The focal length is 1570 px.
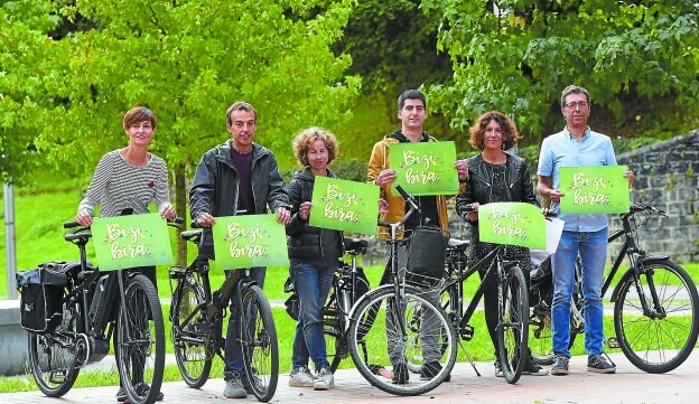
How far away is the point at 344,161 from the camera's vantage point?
3647 cm

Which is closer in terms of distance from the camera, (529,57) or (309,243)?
(309,243)

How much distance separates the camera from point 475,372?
38.8ft

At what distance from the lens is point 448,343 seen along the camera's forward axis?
1032cm

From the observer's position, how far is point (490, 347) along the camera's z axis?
14.6 meters

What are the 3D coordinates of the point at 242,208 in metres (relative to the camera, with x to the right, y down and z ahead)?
(-0.72, 0.05, 10.54)

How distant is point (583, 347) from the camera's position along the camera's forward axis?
45.5 feet

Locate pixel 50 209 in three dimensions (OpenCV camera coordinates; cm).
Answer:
(-904, 24, 4762)

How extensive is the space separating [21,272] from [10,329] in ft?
9.88

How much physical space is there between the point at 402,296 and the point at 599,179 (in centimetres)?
193

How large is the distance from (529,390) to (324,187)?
1928 millimetres

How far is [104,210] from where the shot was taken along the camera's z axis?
405 inches

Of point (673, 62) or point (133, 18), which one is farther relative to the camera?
point (133, 18)

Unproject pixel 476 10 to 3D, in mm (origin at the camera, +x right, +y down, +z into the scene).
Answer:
(1309, -1973, 16203)

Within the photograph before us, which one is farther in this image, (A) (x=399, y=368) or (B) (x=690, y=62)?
(B) (x=690, y=62)

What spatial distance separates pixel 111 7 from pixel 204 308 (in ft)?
30.2

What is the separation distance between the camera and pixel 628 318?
1166 cm

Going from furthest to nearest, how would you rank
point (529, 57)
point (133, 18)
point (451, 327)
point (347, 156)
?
point (347, 156) → point (133, 18) → point (529, 57) → point (451, 327)

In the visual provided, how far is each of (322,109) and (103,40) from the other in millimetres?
2923

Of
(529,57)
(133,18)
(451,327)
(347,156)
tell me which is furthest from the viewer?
(347,156)

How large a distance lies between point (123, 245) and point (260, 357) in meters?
1.12

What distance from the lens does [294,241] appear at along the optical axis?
10.9 meters

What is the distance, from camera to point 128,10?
1892cm
